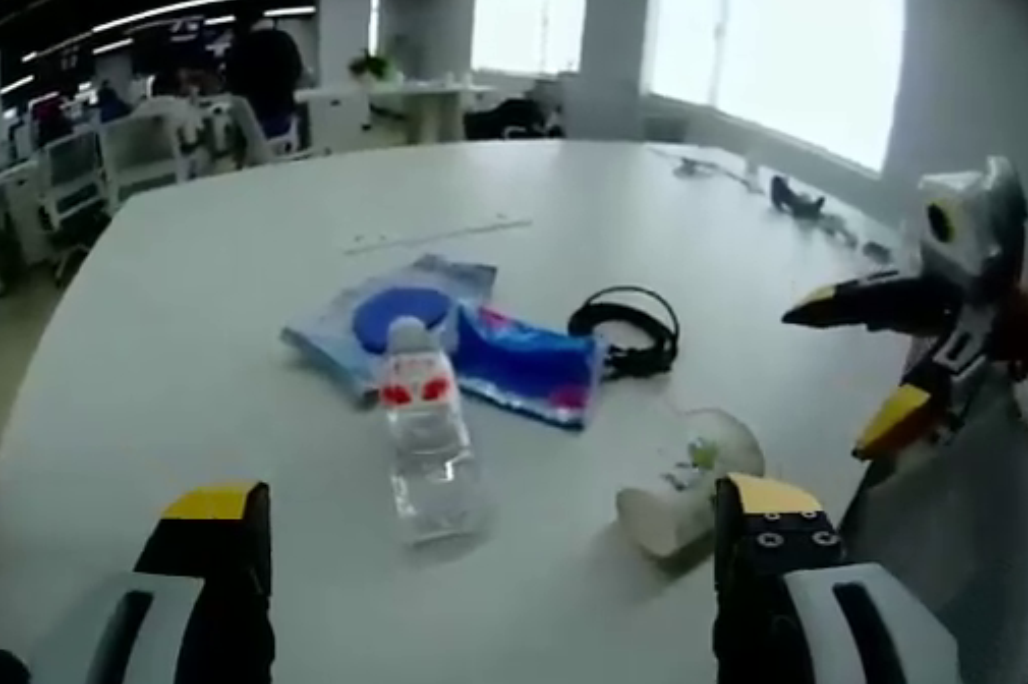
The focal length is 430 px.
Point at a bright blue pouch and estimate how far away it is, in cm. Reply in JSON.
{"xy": [534, 371], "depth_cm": 34.4}
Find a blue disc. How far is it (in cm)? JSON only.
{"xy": [426, 302], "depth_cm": 43.2}
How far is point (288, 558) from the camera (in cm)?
20.4
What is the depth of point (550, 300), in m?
0.473
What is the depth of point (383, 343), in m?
0.370
